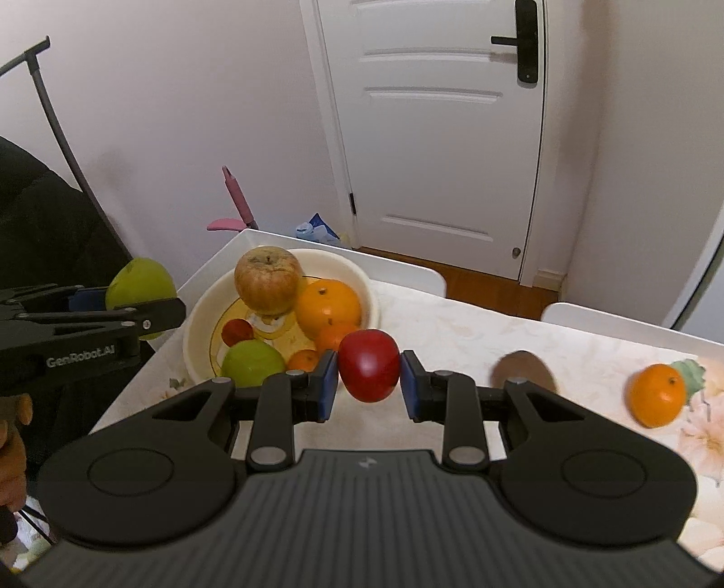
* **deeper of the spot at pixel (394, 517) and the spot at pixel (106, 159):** the spot at pixel (106, 159)
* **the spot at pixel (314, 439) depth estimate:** 0.254 meters
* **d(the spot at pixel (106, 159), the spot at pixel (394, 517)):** 0.844 meters
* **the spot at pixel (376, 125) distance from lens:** 1.180 meters
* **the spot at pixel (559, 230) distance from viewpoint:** 1.108 meters
